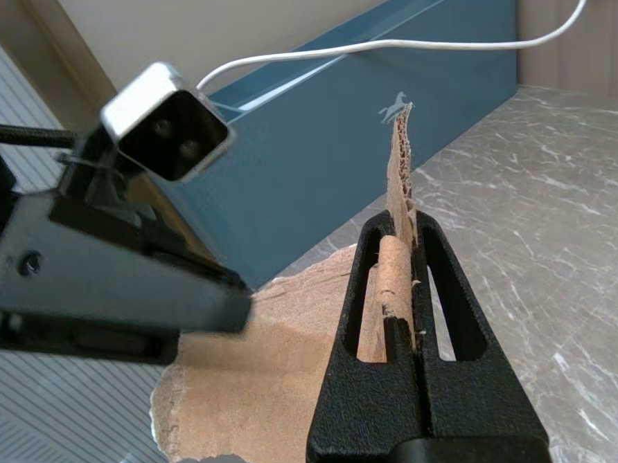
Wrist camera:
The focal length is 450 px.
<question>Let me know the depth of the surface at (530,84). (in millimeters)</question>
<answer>650 millimeters</answer>
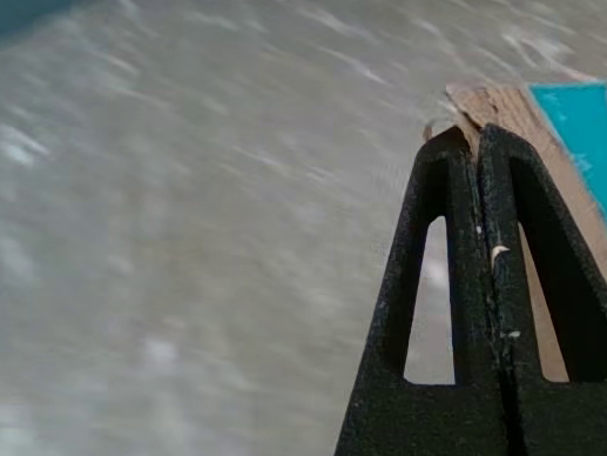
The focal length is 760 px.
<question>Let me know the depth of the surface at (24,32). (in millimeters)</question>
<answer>499 millimeters</answer>
